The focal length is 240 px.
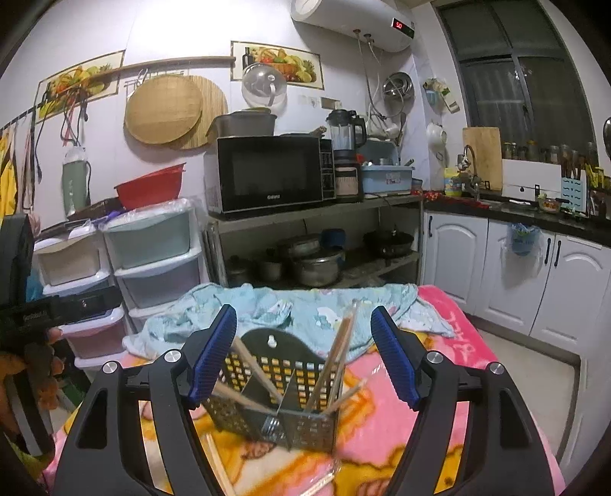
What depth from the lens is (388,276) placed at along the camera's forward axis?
54.86 inches

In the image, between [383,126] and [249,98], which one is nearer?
[249,98]

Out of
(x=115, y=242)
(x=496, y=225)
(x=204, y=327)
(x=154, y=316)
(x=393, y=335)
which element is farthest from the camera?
(x=496, y=225)

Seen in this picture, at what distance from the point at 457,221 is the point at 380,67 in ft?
4.317

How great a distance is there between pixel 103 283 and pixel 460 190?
2.154 m

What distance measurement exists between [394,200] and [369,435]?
42.22 inches

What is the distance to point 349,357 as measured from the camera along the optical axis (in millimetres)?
398

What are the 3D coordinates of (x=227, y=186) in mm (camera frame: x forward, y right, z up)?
(721, -250, 211)

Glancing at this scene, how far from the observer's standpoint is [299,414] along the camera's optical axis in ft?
0.637

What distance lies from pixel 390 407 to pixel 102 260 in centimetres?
92.8

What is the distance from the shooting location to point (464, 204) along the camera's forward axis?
1.039m

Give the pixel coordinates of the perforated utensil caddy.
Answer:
(281, 397)

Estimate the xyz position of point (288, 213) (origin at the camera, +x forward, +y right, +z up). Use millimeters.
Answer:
(824, -54, 132)

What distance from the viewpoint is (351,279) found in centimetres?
108.6

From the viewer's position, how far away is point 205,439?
233mm

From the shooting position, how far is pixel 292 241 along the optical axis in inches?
43.41

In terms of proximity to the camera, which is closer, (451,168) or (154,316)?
(154,316)

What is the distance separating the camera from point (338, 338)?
23.2 cm
